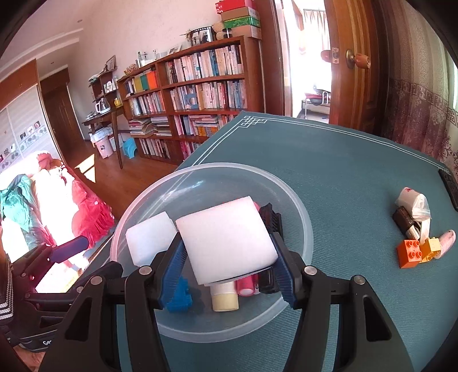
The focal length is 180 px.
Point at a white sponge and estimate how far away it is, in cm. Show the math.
Position in the image: (226, 239)
Opposite edges: (188, 255), (265, 227)
Apparent size = sqrt((265 - 188)**2 + (255 - 227)**2) = 82 px
Real size ~ 4.9 cm
Distance = focal length * real size / apparent size = 180 * 4.9 / 82 = 10.8 cm
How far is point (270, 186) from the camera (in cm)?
21.5
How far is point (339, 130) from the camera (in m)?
0.376
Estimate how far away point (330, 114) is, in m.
0.465
